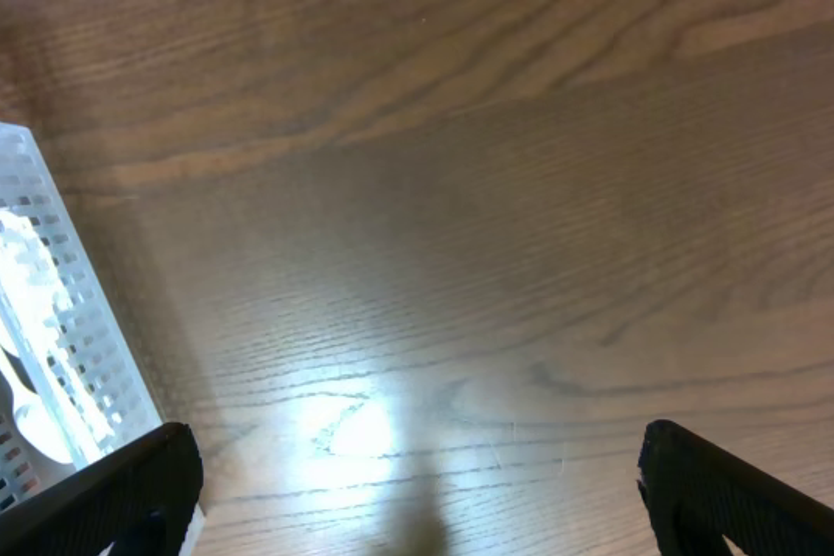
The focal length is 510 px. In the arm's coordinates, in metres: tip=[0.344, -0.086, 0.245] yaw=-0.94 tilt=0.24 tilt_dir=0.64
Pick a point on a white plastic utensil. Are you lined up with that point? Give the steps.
White plastic utensil: at (36, 426)
Going straight down, the gripper lands at: (412, 259)
Error right in the picture ≈ -0.278 m
Error up in the picture ≈ -0.126 m
Picture right, in the arm's axes = (cos(yaw), sin(yaw)) = (cos(-0.94), sin(-0.94)) = (0.590, -0.808)
Picture up, in the arm's axes = (-sin(yaw), cos(yaw)) = (0.808, 0.590)
Move = error right × picture right + error up × picture up = -0.278 × (0.590, -0.808) + (-0.126) × (0.808, 0.590) = (-0.266, 0.150) m
New position = tip + move = (0.344, -0.086) + (-0.266, 0.150) = (0.078, 0.064) m
Distance to move = √((-0.266)² + 0.150²) = 0.305 m
Lined up (within 0.02 m)? 0.305 ≥ 0.02, so no
